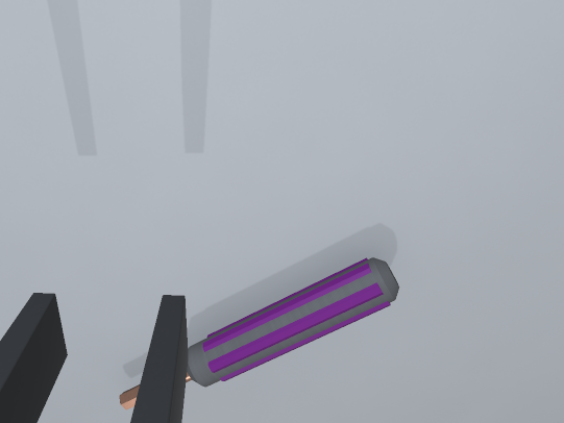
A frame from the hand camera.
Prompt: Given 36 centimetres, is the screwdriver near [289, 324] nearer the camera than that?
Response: Yes.

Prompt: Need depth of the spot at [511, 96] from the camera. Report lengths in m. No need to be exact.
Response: Approximately 0.15 metres.

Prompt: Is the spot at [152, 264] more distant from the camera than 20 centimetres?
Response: No.

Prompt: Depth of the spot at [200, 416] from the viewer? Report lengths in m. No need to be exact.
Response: Looks like 0.20 metres.

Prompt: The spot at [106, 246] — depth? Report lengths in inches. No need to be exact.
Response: Roughly 6 inches.

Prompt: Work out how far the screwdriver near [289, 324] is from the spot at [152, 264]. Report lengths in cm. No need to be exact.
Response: roughly 5 centimetres

